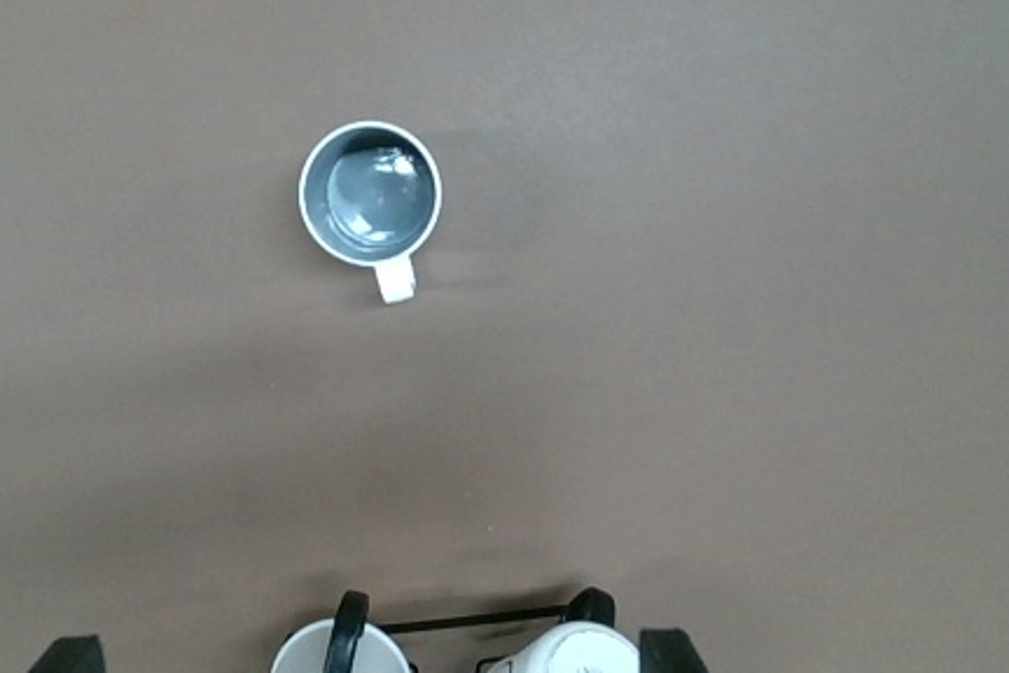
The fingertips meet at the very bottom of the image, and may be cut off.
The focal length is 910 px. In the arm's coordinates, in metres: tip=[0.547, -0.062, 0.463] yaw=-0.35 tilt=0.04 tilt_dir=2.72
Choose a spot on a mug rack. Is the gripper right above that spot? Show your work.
Mug rack: pixel (585, 606)
Where the gripper would land: (437, 330)
Error right in the picture ≈ 0.093 m
Error up in the picture ≈ -0.171 m
Picture right, in the arm's axes = (cos(yaw), sin(yaw)) = (cos(-0.35), sin(-0.35)) = (0.939, -0.343)
Picture up, in the arm's axes = (-sin(yaw), cos(yaw)) = (0.343, 0.939)
Move = error right × picture right + error up × picture up = 0.093 × (0.939, -0.343) + (-0.171) × (0.343, 0.939) = (0.029, -0.192) m
Goal = tip + move = (0.547, -0.062) + (0.029, -0.192) = (0.576, -0.254) m
Distance to move = √(0.029² + (-0.192)²) = 0.194 m
Lined up (within 0.02 m)? 0.194 ≥ 0.02, so no
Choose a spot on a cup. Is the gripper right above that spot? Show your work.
Cup: pixel (367, 188)
Where the gripper would land: (437, 330)
Error right in the picture ≈ -0.044 m
Error up in the picture ≈ 0.096 m
Picture right, in the arm's axes = (cos(yaw), sin(yaw)) = (cos(-0.35), sin(-0.35)) = (0.939, -0.343)
Picture up, in the arm's axes = (-sin(yaw), cos(yaw)) = (0.343, 0.939)
Move = error right × picture right + error up × picture up = -0.044 × (0.939, -0.343) + 0.096 × (0.343, 0.939) = (-0.008, 0.105) m
Goal = tip + move = (0.547, -0.062) + (-0.008, 0.105) = (0.539, 0.043) m
Distance to move = √((-0.008)² + 0.105²) = 0.105 m
Lined up (within 0.02 m)? 0.105 ≥ 0.02, so no
